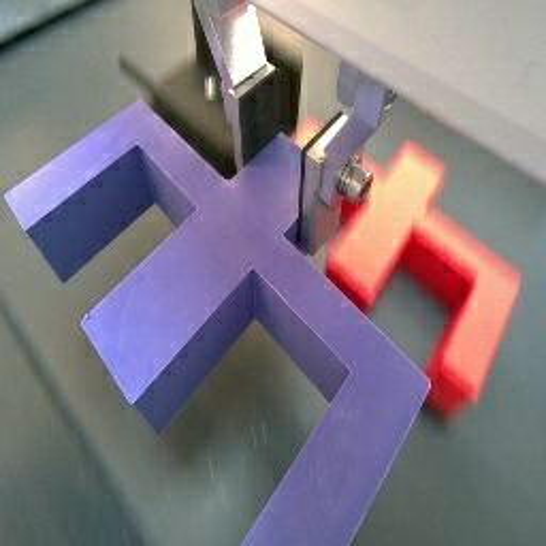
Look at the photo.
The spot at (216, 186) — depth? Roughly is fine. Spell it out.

six inches

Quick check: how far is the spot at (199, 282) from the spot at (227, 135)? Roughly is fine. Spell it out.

seven inches

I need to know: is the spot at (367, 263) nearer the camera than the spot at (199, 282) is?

no

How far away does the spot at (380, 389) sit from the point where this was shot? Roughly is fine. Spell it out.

four inches

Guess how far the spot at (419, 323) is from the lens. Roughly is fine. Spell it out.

eight inches

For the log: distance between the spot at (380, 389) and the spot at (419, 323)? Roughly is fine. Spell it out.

five inches

